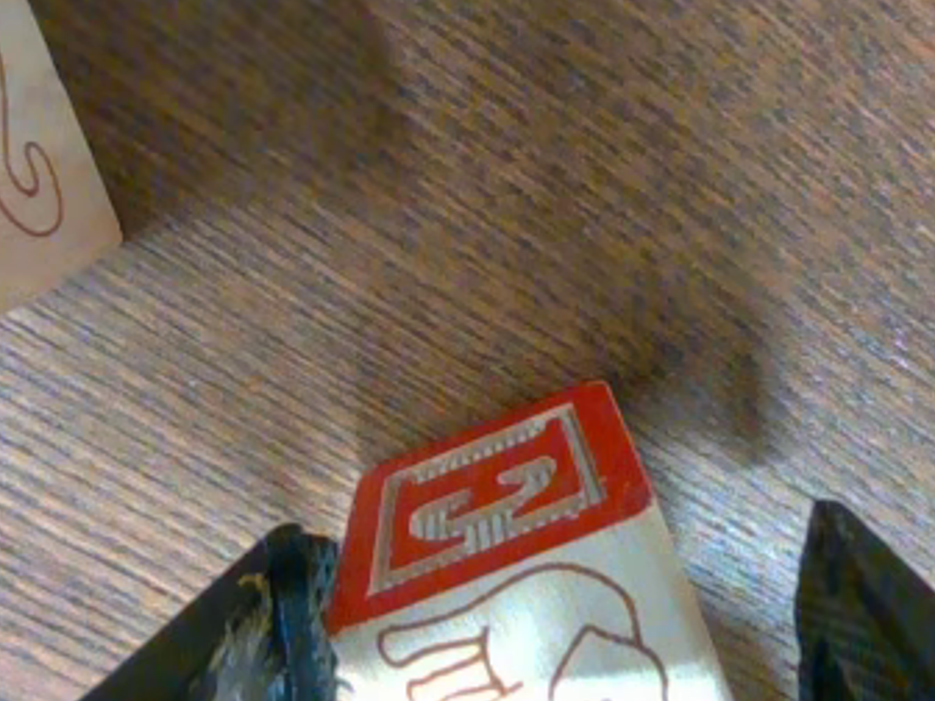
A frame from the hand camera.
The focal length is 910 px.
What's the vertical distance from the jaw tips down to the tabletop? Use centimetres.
I'd estimate 1.5 cm.

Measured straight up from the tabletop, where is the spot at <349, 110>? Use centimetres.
It's 0.0 cm up.

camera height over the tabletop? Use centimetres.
The camera is at 10.1 cm.

